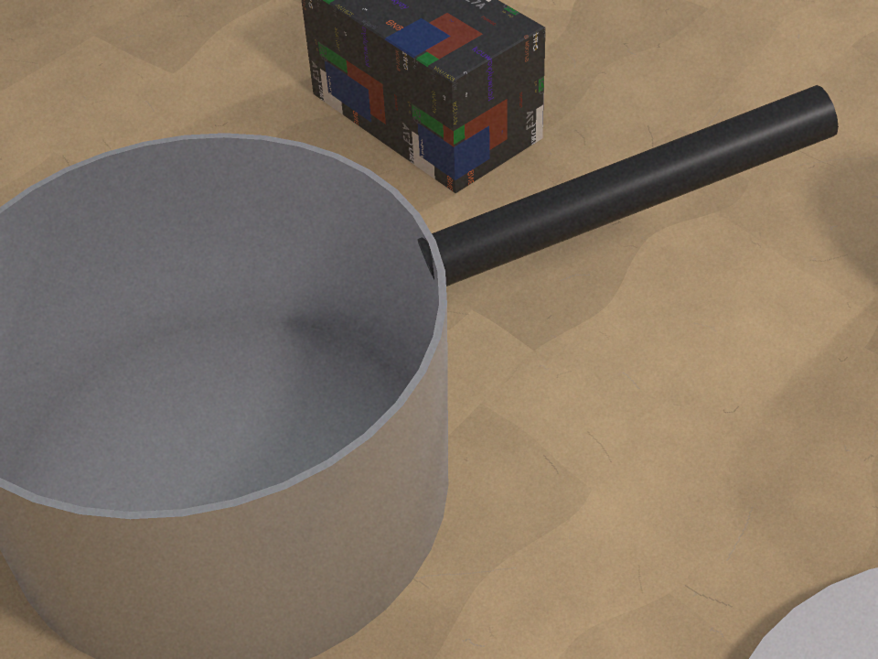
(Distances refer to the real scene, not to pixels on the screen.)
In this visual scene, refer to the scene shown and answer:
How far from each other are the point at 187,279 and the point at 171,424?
0.226 ft

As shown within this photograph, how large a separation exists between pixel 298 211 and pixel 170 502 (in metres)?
0.139

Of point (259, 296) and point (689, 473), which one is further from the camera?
point (259, 296)

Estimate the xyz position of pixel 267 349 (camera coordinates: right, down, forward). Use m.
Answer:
(-0.082, 0.009, 0.647)

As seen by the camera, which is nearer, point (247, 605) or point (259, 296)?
point (247, 605)

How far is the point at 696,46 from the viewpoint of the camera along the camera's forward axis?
80.6 cm

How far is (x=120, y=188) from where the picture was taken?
0.588 meters

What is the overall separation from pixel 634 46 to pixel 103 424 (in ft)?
1.283

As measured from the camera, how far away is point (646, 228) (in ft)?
2.297

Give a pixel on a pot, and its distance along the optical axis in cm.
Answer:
(259, 373), 63.6 cm

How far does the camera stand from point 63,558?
1.569 feet

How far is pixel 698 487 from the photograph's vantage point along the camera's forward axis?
0.588m

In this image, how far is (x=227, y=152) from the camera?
586 millimetres

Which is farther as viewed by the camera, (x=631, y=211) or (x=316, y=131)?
(x=316, y=131)

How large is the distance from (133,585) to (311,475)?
0.081 meters

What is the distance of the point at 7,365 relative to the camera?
58.3 cm

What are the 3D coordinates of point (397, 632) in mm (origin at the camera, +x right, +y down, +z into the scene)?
(-17, 122, 545)

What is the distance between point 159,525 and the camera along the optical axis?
17.73 inches
